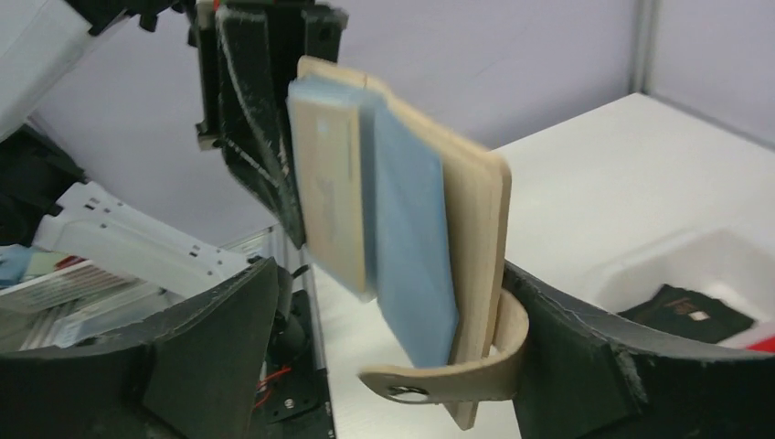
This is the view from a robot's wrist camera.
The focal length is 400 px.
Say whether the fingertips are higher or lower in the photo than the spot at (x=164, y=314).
higher

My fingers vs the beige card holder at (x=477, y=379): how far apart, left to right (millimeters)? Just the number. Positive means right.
25

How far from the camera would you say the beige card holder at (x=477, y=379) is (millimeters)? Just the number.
99

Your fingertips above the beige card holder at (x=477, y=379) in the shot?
yes

